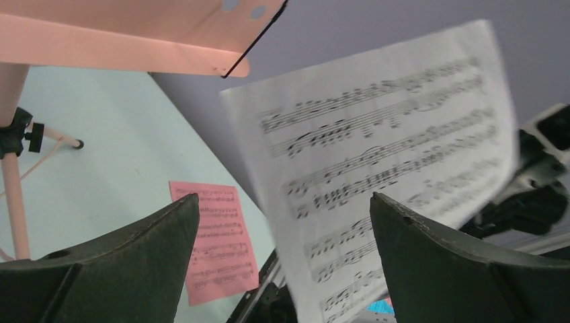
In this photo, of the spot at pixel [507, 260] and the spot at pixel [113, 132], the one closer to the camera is the spot at pixel [507, 260].
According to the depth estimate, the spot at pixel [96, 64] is 8.4 inches from the camera.
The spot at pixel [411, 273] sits 3.9 inches from the camera.
